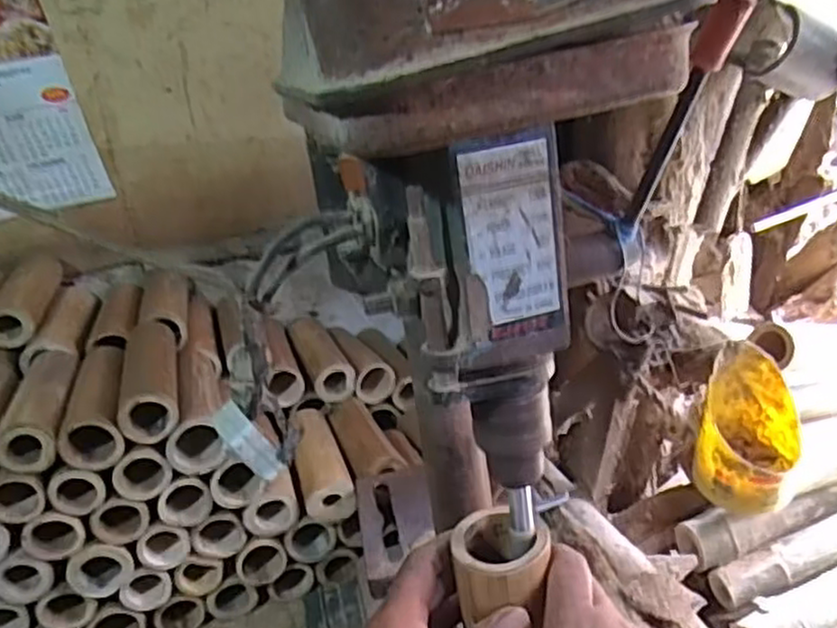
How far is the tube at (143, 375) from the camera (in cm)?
74.3
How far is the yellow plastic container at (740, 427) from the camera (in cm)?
70.0
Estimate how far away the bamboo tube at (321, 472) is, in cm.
82.4
